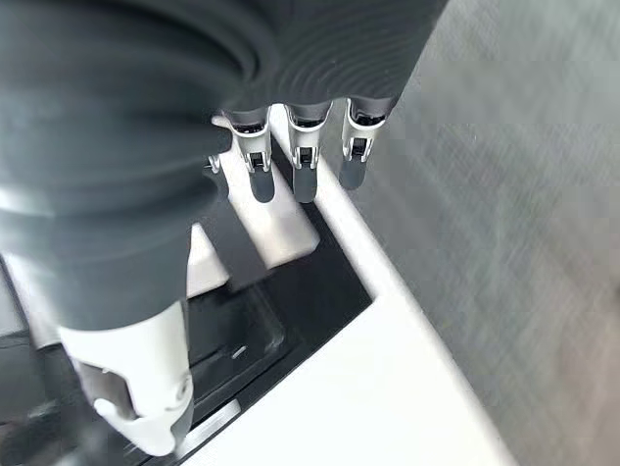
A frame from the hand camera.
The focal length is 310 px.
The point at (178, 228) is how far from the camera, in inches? roughly 2.4 inches
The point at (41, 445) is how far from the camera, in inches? roughly 8.2 inches
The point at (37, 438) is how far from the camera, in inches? roughly 8.2 inches
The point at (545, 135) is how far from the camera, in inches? roughly 20.9 inches
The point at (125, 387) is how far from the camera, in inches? roughly 2.8 inches
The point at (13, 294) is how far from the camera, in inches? roughly 9.2 inches
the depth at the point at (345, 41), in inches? roughly 2.5 inches
